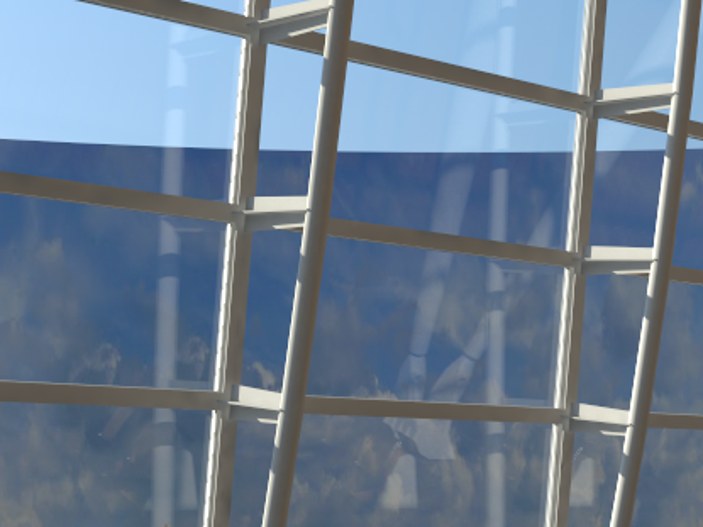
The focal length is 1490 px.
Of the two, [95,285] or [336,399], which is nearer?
[95,285]

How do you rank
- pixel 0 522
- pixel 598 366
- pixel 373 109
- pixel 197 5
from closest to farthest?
pixel 0 522, pixel 197 5, pixel 373 109, pixel 598 366

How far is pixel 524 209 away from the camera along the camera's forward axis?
33.9 feet

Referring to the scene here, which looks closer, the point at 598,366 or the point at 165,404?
the point at 165,404

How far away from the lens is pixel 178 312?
891cm

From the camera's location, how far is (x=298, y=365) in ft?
27.4

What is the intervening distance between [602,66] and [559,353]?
2073 millimetres

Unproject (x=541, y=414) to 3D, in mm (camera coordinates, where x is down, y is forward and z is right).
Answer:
(1052, 10324, 1319)

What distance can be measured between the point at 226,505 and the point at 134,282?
1431 mm

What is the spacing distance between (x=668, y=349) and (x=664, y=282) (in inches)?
57.1

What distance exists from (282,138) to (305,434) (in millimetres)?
1834

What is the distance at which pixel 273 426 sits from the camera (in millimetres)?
9246

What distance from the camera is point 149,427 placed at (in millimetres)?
8804

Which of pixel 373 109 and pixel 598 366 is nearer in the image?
pixel 373 109

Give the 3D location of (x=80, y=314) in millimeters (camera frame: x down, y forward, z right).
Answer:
(290, 8585, -1493)

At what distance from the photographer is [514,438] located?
1029 cm

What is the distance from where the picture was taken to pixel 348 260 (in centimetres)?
955

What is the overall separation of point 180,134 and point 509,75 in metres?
2.52

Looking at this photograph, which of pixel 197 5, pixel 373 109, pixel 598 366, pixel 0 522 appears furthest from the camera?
pixel 598 366

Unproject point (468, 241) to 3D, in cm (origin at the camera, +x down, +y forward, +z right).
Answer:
(-15, 998, 78)

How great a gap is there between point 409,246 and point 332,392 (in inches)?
43.1

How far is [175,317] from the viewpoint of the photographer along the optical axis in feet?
29.2

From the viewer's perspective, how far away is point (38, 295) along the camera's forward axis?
846cm
